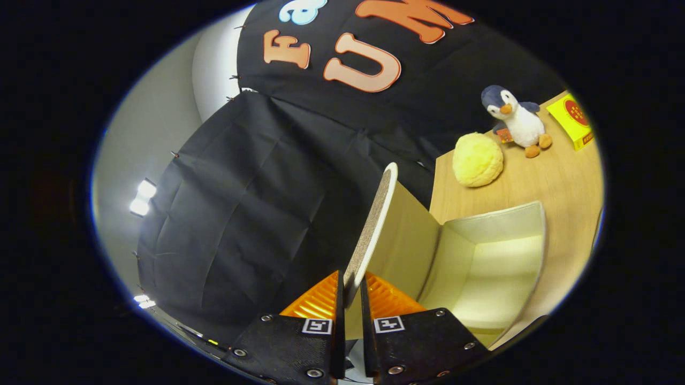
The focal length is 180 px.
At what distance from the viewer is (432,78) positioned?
43.1cm

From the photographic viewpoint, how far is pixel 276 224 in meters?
0.754

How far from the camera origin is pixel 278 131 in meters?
0.857

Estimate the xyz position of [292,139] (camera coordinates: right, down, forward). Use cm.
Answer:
(-30.0, -37.4, 87.4)

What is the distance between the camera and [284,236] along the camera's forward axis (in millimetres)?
751

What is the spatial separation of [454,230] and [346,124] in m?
0.878

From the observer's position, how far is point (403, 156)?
0.927 metres

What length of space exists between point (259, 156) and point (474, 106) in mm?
1027

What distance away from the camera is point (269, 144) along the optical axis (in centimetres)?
83.8

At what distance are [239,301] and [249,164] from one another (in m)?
0.804

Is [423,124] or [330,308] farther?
[423,124]

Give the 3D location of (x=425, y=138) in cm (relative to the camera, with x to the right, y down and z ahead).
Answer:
(40.8, -37.0, 80.7)

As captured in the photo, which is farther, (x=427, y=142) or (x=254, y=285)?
(x=427, y=142)

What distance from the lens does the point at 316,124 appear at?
88.5 centimetres

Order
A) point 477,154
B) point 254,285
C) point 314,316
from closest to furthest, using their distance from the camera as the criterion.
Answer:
point 314,316
point 477,154
point 254,285

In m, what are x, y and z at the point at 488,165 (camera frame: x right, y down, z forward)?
(0.351, -0.098, 0.329)

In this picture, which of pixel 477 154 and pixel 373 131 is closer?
pixel 477 154

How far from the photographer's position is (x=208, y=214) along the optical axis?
657 millimetres

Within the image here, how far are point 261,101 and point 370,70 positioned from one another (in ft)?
2.372

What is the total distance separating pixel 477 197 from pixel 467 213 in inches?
2.53

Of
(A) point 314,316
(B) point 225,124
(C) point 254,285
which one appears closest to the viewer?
(A) point 314,316

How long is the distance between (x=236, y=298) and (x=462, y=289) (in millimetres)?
914

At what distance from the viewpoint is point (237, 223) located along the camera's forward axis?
27.37 inches
